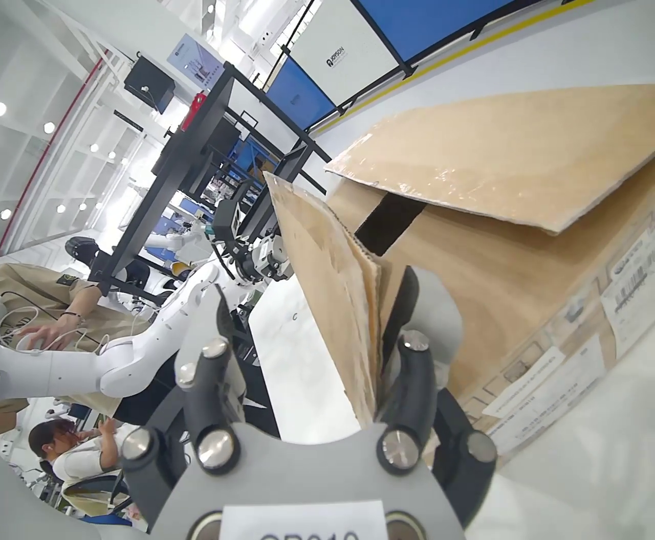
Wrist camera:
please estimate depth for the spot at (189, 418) 66 mm
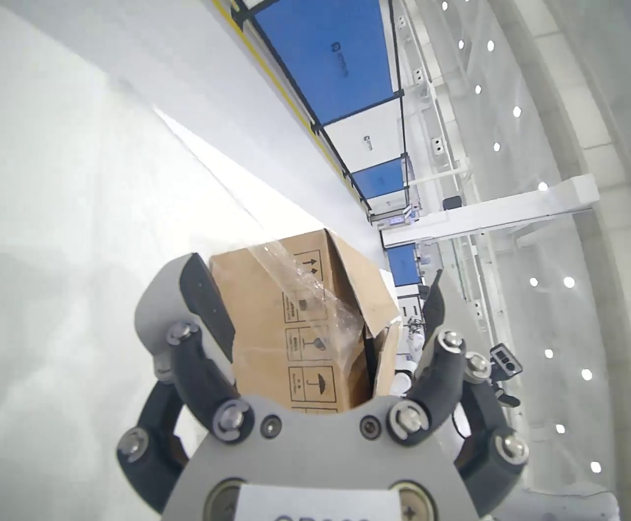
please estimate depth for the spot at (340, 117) 2922 mm
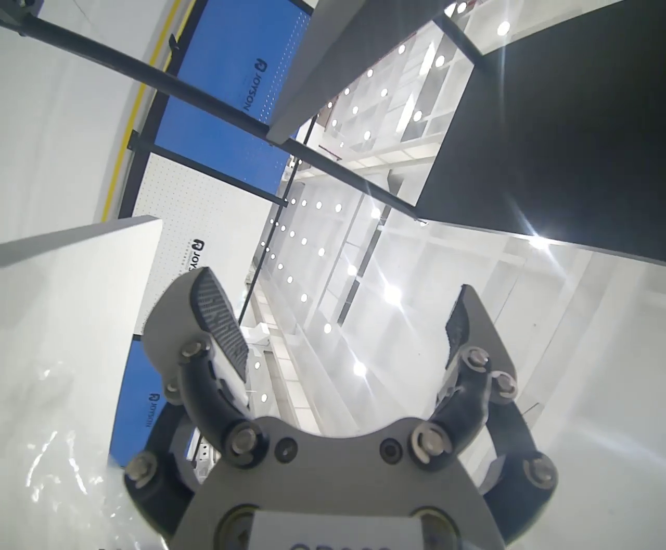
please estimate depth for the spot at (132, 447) 2266 mm
